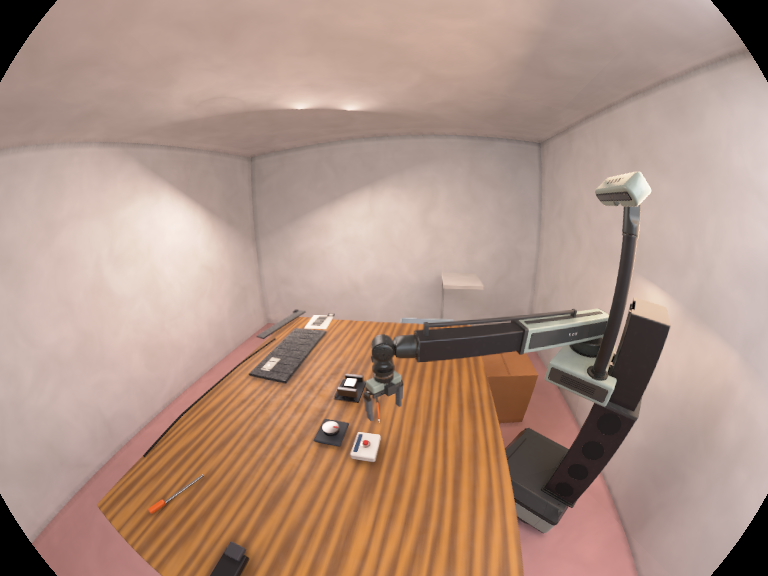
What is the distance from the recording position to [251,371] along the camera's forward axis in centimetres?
126.1

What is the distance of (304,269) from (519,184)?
9.247 ft

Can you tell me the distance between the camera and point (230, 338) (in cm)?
281.4

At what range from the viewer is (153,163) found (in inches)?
59.56

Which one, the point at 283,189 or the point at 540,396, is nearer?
the point at 540,396

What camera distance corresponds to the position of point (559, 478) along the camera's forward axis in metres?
0.821

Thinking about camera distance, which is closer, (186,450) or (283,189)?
(186,450)

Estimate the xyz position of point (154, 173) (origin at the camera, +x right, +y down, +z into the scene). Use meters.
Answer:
(-2.059, -1.027, 1.554)

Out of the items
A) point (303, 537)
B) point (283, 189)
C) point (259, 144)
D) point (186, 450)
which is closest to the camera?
point (303, 537)

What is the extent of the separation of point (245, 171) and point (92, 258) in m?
2.267

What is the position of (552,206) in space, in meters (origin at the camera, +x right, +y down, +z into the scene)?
(1.762, -0.852, 2.263)

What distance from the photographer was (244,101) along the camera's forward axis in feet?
4.235

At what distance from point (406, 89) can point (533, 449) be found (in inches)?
95.13

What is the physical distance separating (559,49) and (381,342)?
1518 mm

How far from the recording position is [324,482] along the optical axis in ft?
2.254

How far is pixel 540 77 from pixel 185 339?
3574 mm

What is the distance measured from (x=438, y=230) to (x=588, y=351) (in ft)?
7.419

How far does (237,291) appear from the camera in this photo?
2961mm

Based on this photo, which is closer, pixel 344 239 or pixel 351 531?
pixel 351 531

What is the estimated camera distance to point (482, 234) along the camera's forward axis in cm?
278.1

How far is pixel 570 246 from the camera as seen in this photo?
1949 millimetres

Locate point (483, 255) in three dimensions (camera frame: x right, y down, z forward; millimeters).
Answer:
(1141, -373, 2849)

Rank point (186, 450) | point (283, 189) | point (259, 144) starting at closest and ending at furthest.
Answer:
1. point (186, 450)
2. point (259, 144)
3. point (283, 189)
